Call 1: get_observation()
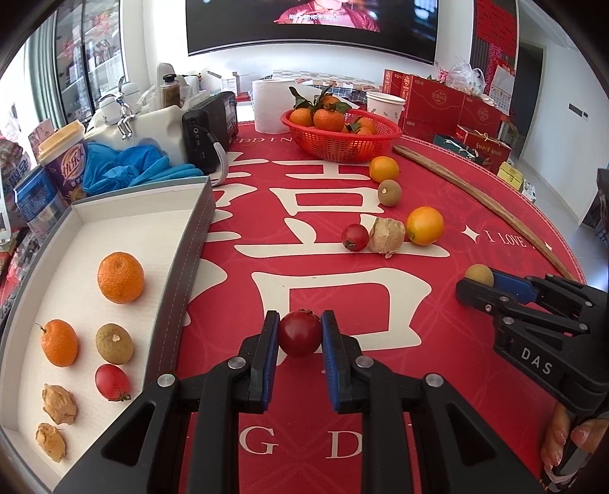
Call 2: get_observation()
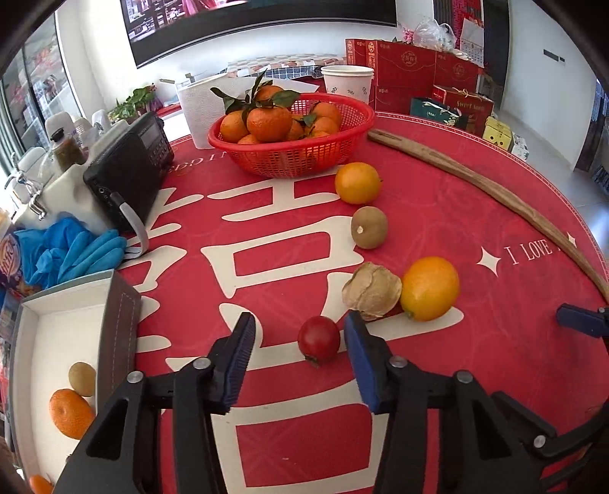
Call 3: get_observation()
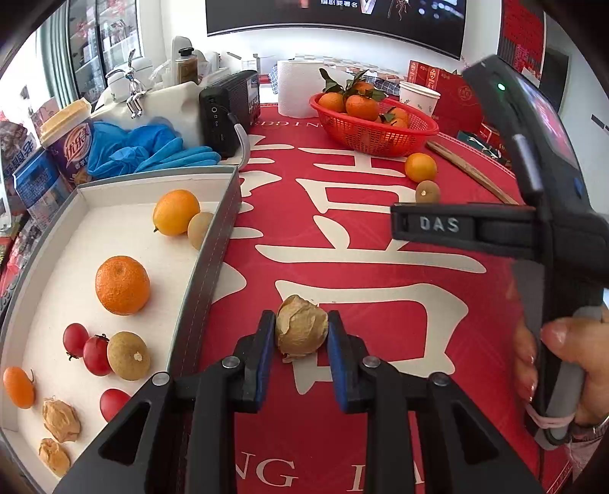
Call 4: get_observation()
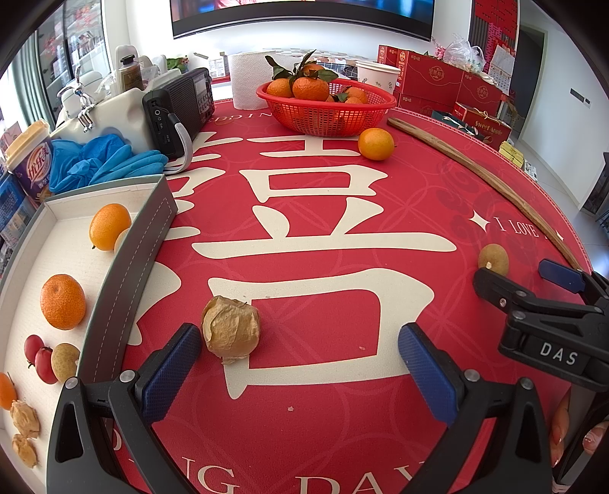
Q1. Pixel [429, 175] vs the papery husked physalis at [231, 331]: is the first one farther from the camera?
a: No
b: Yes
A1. b

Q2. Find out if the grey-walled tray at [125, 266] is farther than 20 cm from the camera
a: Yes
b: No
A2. b

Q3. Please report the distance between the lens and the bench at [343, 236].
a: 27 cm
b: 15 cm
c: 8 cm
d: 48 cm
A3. b

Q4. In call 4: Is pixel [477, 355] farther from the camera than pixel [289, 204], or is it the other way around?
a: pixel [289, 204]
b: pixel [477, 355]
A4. a

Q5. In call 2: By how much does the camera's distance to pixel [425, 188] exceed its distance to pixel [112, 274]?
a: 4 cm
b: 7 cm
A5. b

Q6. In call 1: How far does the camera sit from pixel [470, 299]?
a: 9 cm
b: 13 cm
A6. b

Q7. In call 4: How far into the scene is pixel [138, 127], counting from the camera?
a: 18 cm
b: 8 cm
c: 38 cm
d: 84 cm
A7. a

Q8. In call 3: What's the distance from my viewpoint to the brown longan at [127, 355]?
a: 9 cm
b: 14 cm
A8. a

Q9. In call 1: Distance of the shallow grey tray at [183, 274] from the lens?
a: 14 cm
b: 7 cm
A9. a

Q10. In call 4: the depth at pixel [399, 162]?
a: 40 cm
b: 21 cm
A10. b

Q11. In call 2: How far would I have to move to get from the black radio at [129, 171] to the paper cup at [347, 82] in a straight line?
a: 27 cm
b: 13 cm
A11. a

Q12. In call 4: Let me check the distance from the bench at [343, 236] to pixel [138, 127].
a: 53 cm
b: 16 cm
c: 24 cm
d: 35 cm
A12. c

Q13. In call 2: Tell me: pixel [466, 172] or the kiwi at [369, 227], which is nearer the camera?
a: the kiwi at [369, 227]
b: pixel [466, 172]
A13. a

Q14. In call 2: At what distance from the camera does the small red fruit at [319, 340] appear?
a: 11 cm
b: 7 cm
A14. a

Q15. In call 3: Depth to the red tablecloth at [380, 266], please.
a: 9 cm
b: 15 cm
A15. b

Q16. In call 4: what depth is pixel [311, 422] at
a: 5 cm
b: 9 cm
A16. b

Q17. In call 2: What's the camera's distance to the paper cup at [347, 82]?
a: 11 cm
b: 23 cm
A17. b

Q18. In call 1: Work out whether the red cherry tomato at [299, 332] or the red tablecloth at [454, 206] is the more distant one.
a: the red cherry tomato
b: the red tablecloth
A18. b

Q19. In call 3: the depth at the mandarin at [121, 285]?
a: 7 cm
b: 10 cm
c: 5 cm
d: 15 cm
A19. b

